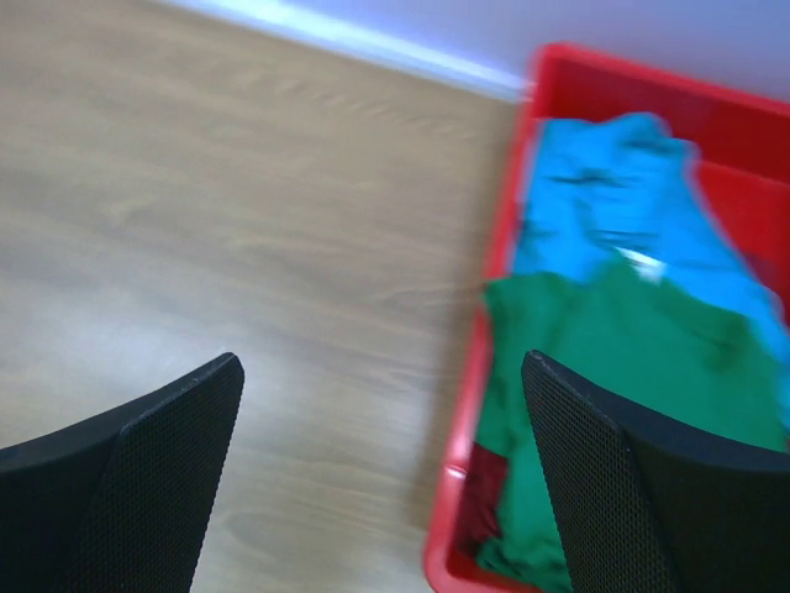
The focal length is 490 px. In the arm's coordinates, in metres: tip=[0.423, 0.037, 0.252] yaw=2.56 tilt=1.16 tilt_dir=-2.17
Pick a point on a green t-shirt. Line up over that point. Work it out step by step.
Green t-shirt: at (605, 358)
Spot straight below the gripper: (376, 411)
Offset right in the picture ≈ 0.157 m
Offset up in the picture ≈ 0.030 m
Picture right, in the arm's axes = (cos(yaw), sin(yaw)) = (cos(2.56), sin(2.56)) = (-0.836, 0.549)
Picture up, in the arm's axes = (-sin(yaw), cos(yaw)) = (-0.549, -0.836)
Move = offset right * picture right + offset up * picture up = 0.157 * (-0.836, 0.549) + 0.030 * (-0.549, -0.836) = (-0.148, 0.061) m
New position = tip + move = (0.423, 0.037) + (-0.148, 0.061) = (0.275, 0.098) m
Length of the move = sqrt((-0.148)^2 + 0.061^2) = 0.160 m
Lined up to begin with (within 0.02 m)? 0.160 >= 0.02, so no
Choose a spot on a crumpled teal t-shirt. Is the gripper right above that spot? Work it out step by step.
Crumpled teal t-shirt: at (605, 199)
Spot straight below the gripper: (376, 411)
Offset right in the picture ≈ 0.197 m
Offset up in the picture ≈ 0.175 m
Picture right, in the arm's axes = (cos(yaw), sin(yaw)) = (cos(2.56), sin(2.56)) = (-0.836, 0.549)
Picture up, in the arm's axes = (-sin(yaw), cos(yaw)) = (-0.549, -0.836)
Move = offset right * picture right + offset up * picture up = 0.197 * (-0.836, 0.549) + 0.175 * (-0.549, -0.836) = (-0.261, -0.038) m
New position = tip + move = (0.423, 0.037) + (-0.261, -0.038) = (0.162, -0.001) m
Length of the move = sqrt((-0.261)^2 + (-0.038)^2) = 0.264 m
Lined up (within 0.02 m)? 0.264 >= 0.02, so no
